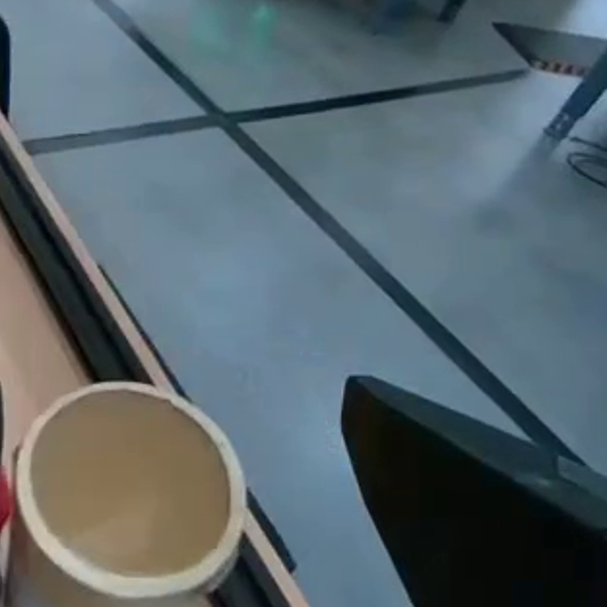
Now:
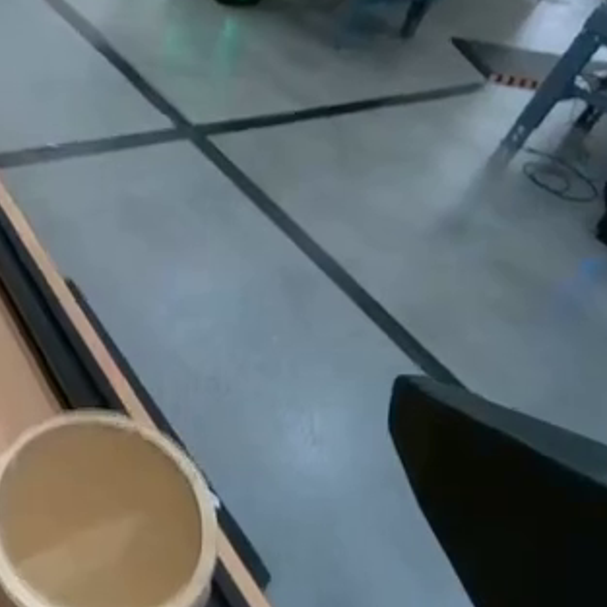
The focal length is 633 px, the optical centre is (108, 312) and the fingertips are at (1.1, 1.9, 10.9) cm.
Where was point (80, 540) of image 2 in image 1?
[111, 502]
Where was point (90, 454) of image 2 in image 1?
[120, 420]
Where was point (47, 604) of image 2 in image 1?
[80, 559]
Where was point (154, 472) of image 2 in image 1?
[182, 439]
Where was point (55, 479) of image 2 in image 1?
[87, 445]
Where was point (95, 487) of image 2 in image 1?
[128, 454]
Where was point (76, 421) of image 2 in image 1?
[106, 389]
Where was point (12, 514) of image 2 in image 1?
[45, 477]
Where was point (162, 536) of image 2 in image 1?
[191, 503]
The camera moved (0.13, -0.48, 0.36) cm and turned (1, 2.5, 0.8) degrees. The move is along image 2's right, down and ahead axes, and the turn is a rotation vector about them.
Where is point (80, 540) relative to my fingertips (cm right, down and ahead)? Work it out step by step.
In image 1: (111, 502)
Lens distortion: small
With the camera's turn undone = (111, 502) rotated by (-1, -2.5, -0.8) degrees = (86, 514)
Parallax in y = 514 - 540 = -26 px
Pixels from centre = 514 - 312 = 202 px
Depth = (focal length * move down - pixels from centre * move ahead) / parallax = (633 * (-0.48) - 202 * 0.36) / (-26) = (-303.84 - 72.72) / (-26) = -376.56 / (-26) = 14.5 cm
Right of the camera = (x - centre x) * depth / focal length = (80 - 108) * 14.5 / 633 = -0.6 cm
Down from the camera = (y - centre y) * depth / focal length = (540 - 312) * 14.5 / 633 = 5.2 cm
From the fingertips = (right, down, depth) - fingertips = (-0.6, 5.2, 14.5) - (1.1, 1.9, 10.9) = (-1.7, 3.3, 3.6) cm
Is that point where the fingertips would close? no
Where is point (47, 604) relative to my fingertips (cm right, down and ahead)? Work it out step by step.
In image 1: (80, 559)
Lens distortion: small
With the camera's turn undone = (80, 559) rotated by (-1, -2.5, -0.8) degrees = (56, 573)
Parallax in y = 573 - 604 = -31 px
Pixels from centre = 573 - 312 = 261 px
Depth = (focal length * move down - pixels from centre * move ahead) / parallax = (633 * (-0.48) - 261 * 0.36) / (-31) = (-303.84 - 93.96) / (-31) = -397.8 / (-31) = 12.8 cm
Right of the camera = (x - centre x) * depth / focal length = (47 - 108) * 12.8 / 633 = -1.2 cm
Down from the camera = (y - centre y) * depth / focal length = (604 - 312) * 12.8 / 633 = 5.9 cm
From the fingertips = (right, down, depth) - fingertips = (-1.2, 5.9, 12.8) - (1.1, 1.9, 10.9) = (-2.3, 4.0, 1.9) cm
Is that point where the fingertips would close? no
